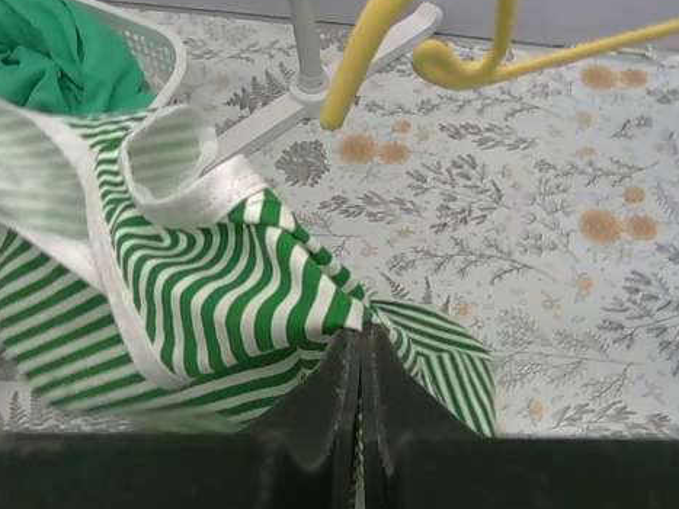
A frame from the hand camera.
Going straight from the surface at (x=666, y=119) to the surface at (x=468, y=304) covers 31.7 centimetres.
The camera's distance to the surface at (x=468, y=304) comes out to 52.4 centimetres.
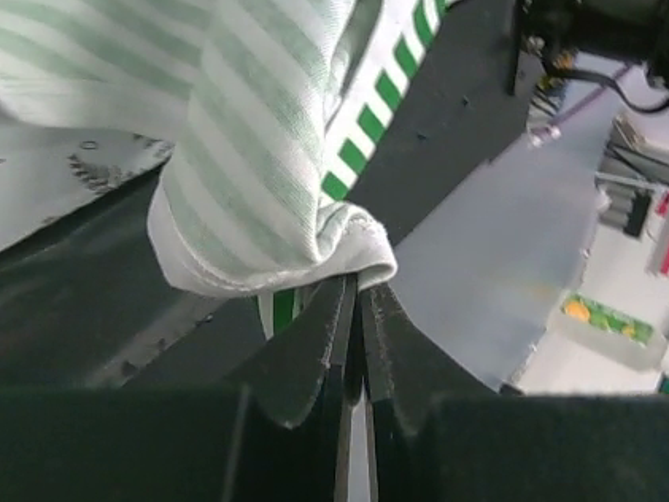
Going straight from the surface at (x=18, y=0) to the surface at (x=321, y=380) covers 10.4 centimetres.
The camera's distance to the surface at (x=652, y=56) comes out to 39.0 centimetres.
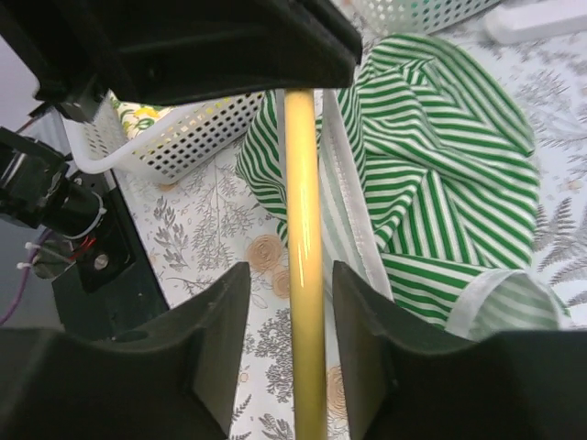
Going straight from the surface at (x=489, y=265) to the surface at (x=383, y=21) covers 29.1 centimetres.
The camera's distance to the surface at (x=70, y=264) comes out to 44.7 centimetres.
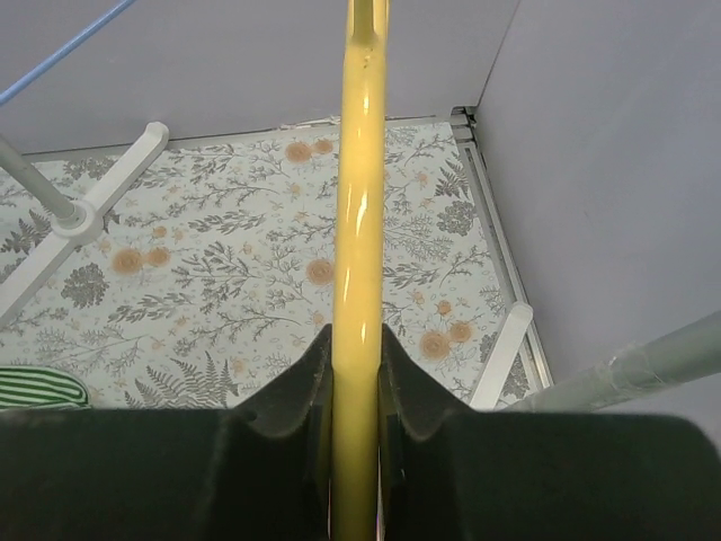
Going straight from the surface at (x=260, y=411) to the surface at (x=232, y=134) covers 70.1 centimetres.
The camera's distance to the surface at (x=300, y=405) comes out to 8.0 centimetres.
